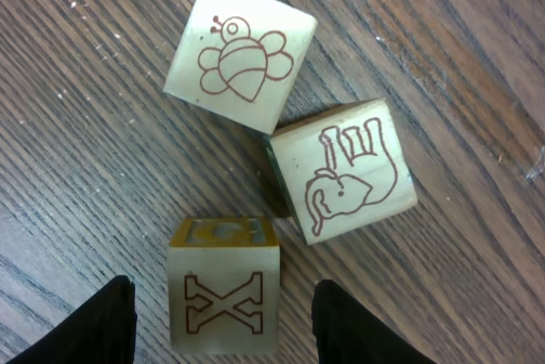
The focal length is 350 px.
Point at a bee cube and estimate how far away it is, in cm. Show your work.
Location: (247, 38)
Edge pixels: (184, 31), (294, 76)
Size in the image = √((294 - 184)² + (76 - 31)²) = 119 px
True size ≈ 2.9 cm
Depth = focal length × true size / size in the image = 350 × 2.9 / 119 = 8.5 cm
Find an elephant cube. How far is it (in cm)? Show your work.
Location: (335, 152)
Edge pixels: (284, 190), (400, 148)
Size in the image = √((400 - 284)² + (190 - 148)²) = 123 px
True size ≈ 3.1 cm
Depth = focal length × true size / size in the image = 350 × 3.1 / 123 = 8.8 cm
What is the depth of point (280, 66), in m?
0.085
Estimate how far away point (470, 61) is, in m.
0.113
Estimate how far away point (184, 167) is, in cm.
11.9
